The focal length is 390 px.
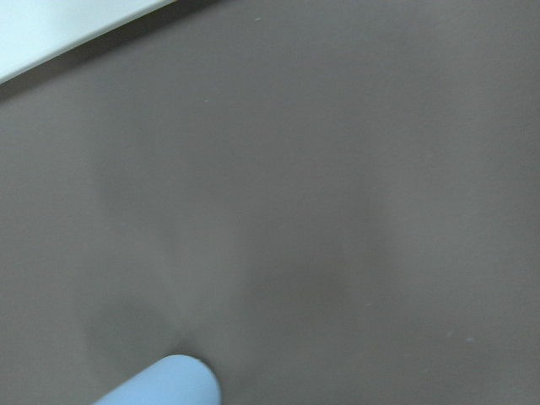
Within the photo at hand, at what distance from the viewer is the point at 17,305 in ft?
0.992

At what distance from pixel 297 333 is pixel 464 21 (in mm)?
218

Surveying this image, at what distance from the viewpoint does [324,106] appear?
0.806ft

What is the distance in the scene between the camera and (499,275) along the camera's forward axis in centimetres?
23.3

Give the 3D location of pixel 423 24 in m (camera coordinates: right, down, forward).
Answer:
(0.091, -0.105, 0.231)

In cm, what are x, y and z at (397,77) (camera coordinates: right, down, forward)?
(7.7, -7.5, 23.6)

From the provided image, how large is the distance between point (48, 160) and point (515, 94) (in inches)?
12.33

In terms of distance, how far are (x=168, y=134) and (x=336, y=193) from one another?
0.121 m

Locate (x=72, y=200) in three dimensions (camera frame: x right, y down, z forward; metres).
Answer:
(-0.145, -0.001, 0.286)

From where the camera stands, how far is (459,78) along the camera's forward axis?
0.752ft

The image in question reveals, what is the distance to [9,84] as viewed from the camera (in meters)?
0.288

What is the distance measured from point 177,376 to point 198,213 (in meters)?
0.108

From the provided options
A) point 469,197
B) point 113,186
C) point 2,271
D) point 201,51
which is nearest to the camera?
point 469,197

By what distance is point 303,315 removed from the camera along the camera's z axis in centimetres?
25.8

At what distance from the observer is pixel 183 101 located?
26.4cm

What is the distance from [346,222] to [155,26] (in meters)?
0.182

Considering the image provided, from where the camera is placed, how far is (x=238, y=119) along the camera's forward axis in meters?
0.257

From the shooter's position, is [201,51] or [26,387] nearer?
[201,51]

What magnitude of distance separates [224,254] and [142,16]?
0.561 feet

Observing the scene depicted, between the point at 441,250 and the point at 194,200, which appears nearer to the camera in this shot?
the point at 441,250

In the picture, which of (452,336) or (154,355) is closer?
(452,336)

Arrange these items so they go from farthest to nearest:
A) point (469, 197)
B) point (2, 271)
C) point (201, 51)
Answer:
point (2, 271) > point (201, 51) > point (469, 197)

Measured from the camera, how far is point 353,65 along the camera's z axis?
0.789 feet
